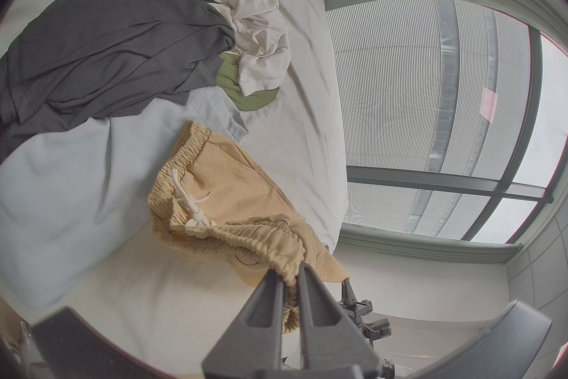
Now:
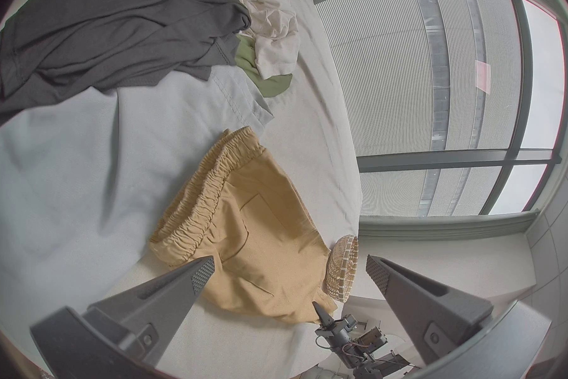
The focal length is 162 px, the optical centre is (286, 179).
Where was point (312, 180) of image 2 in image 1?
[287, 188]
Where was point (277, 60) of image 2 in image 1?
[261, 77]
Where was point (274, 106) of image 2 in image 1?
[254, 119]
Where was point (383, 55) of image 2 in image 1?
[387, 71]
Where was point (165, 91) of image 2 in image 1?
[148, 117]
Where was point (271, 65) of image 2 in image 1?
[255, 81]
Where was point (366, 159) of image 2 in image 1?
[356, 169]
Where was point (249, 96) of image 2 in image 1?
[226, 114]
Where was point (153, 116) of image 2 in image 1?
[137, 138]
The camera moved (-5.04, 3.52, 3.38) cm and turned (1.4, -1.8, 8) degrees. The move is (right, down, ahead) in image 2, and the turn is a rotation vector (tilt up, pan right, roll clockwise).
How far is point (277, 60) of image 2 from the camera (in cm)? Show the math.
In image 1: (261, 77)
Lens distortion: too large to triangulate
Depth ~ 26.3 cm
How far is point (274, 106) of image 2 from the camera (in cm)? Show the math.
In image 1: (254, 119)
Lens distortion: small
Without the rotation = (254, 119) rotated by (-1.4, 1.8, -8) degrees = (252, 128)
Disparity in x = 252 - 274 = -22 px
Pixels from centre = 252 - 286 = -34 px
Depth = (focal length * move right - pixels from centre * move ahead) / disparity = (162 * (-5.04) - (-34) * 3.38) / (-22) = (-816.48 - (-114.92)) / (-22) = -701.56 / (-22) = 31.9 cm
